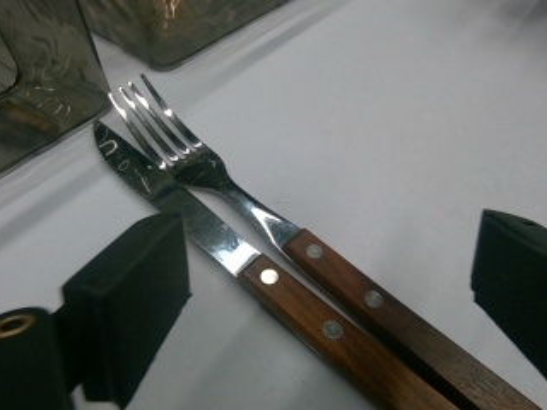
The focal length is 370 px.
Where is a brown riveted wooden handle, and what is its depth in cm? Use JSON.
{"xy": [464, 380], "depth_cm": 11.3}
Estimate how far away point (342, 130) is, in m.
0.192
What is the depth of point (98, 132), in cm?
17.0
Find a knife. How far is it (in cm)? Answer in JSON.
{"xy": [366, 363], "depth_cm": 11.3}
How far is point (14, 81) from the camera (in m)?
0.141
